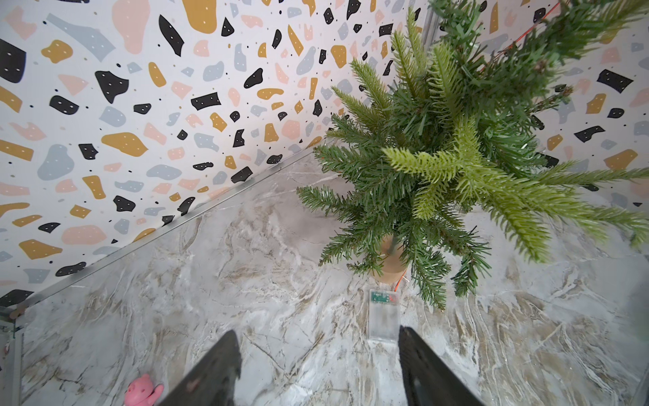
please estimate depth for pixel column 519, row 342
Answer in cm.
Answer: About 37.1 cm from the camera.
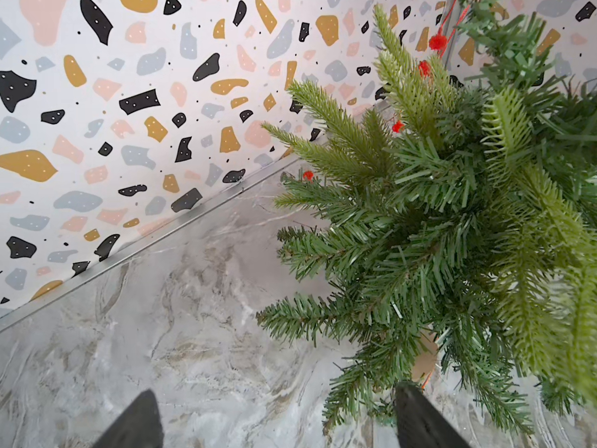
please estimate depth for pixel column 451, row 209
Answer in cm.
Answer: About 20.7 cm from the camera.
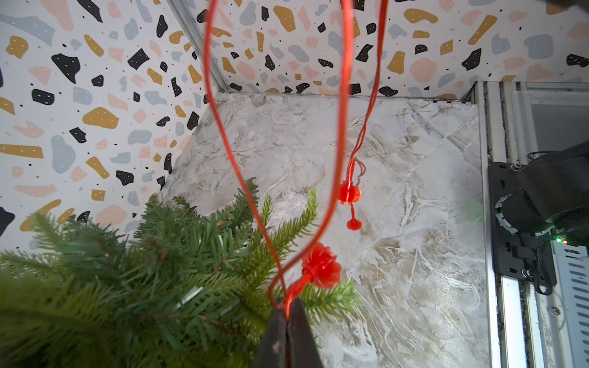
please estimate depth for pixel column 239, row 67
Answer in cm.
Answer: About 65.0 cm from the camera.
